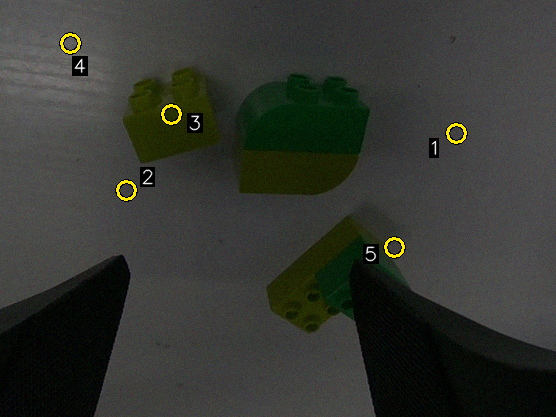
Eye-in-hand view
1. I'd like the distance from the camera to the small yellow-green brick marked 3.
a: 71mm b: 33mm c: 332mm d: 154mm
d
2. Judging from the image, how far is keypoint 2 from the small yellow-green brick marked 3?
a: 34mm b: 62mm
b
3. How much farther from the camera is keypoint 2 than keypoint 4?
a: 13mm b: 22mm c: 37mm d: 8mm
c
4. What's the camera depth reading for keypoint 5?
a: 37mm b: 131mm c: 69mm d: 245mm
d
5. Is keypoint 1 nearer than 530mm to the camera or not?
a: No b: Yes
b
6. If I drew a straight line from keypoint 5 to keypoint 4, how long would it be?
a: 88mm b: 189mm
b
